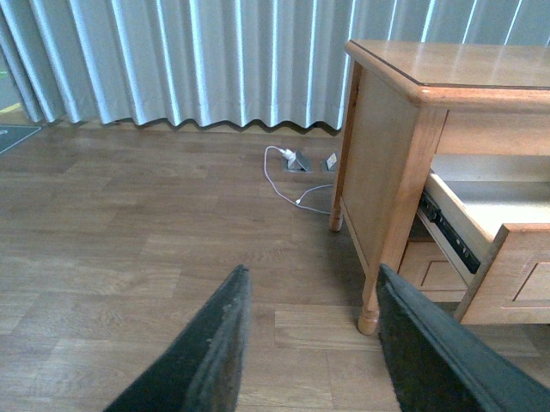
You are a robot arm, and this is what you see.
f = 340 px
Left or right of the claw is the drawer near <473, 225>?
Right.
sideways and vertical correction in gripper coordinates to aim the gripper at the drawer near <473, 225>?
Right 0.220 m, down 0.141 m.
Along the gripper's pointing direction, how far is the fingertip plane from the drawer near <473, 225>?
0.254 m.
